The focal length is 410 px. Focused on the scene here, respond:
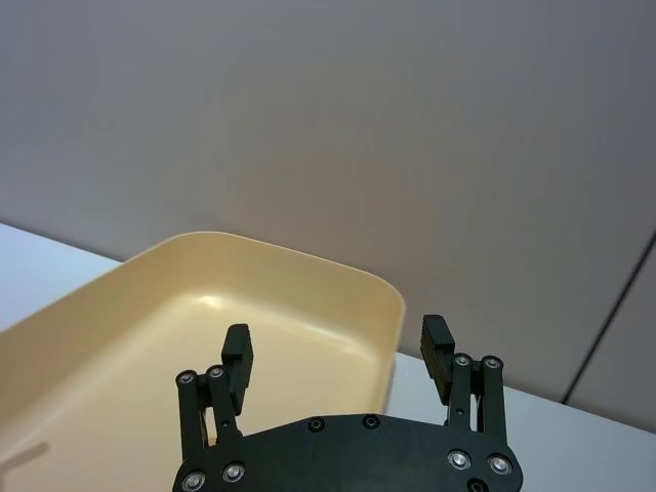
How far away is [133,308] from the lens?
0.377 meters

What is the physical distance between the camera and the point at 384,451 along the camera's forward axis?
10.6 centimetres

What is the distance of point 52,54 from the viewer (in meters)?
0.402

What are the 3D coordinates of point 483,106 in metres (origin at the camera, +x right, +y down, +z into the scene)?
(0.118, -0.106, 0.302)

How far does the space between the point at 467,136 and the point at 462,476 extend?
270 mm

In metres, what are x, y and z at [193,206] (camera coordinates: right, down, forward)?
(-0.143, -0.043, 0.433)

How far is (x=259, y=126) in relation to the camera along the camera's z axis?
367 mm

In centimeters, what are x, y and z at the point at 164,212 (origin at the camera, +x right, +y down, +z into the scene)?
(-18.1, -3.8, 44.9)

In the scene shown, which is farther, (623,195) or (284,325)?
(284,325)

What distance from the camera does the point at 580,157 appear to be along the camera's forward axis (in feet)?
0.971

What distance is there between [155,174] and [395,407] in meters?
0.336

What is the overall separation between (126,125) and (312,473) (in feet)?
1.355

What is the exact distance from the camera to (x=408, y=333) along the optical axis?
1.364ft

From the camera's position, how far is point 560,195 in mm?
312

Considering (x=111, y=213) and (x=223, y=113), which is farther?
(x=111, y=213)

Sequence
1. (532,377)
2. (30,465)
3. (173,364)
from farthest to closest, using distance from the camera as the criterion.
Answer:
(532,377) → (173,364) → (30,465)

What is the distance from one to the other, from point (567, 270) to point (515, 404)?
0.139 metres

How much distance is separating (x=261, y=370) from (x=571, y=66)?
1.131 feet

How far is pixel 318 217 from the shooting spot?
39.0 centimetres

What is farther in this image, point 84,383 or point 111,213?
point 111,213

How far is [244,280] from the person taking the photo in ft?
1.440

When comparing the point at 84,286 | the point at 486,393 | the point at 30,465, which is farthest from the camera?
the point at 84,286

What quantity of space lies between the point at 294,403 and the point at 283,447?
252mm
